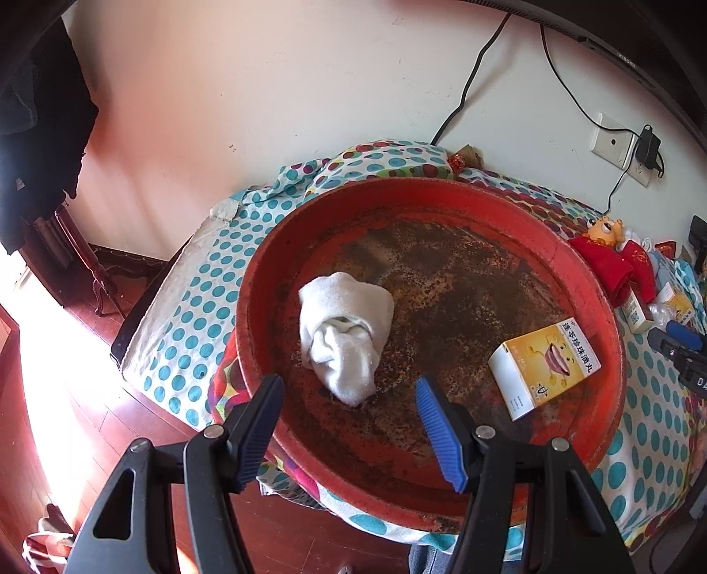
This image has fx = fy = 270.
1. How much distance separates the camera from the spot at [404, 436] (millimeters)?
It's roughly 149 millimeters from the lens.
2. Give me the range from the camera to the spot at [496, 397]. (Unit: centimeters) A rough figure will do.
Approximately 16 centimeters.
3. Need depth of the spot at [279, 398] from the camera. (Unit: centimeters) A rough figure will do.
It's 10 centimeters away.
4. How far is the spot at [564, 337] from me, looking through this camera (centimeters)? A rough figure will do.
It's roughly 15 centimeters from the lens.
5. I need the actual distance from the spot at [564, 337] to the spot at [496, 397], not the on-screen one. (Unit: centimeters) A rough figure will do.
I'd say 7 centimeters.
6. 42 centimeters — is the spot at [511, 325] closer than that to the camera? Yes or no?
yes
